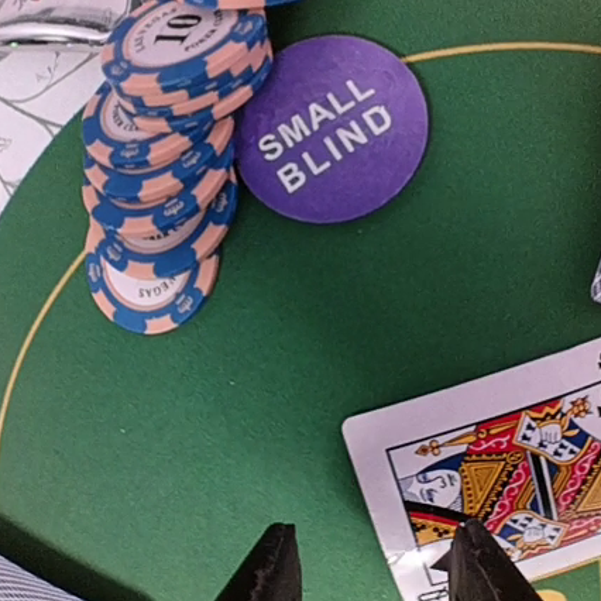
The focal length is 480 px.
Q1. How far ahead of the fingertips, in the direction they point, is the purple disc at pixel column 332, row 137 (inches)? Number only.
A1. 1.9

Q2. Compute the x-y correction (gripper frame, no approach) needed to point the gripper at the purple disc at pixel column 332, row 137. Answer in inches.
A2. 0.4 left / 3.0 up

